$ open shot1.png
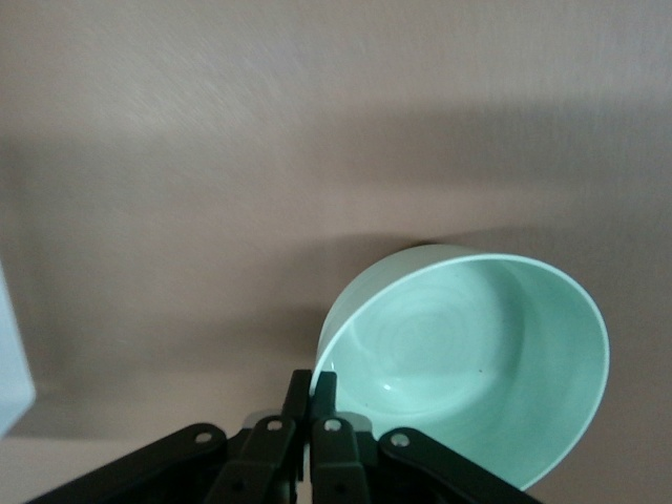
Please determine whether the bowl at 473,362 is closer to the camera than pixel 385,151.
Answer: no
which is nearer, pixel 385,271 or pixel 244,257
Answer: Pixel 385,271 is closer to the camera.
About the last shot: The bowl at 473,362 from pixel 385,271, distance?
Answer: ~7.7 centimetres
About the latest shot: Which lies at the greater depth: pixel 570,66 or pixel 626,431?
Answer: Pixel 626,431 is further.
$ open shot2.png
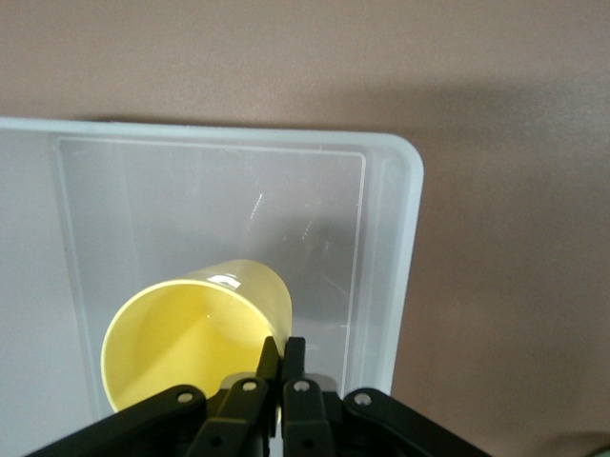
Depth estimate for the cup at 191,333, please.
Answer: That's 20.9 centimetres.
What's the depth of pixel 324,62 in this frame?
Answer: Roughly 22.0 centimetres.
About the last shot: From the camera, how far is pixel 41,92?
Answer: It's roughly 24.3 centimetres from the lens.
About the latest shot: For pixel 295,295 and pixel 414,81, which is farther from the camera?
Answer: Pixel 295,295 is further.
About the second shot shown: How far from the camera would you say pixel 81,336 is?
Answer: Around 29.5 centimetres.
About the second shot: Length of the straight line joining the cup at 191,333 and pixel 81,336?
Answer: I get 14.7 centimetres.
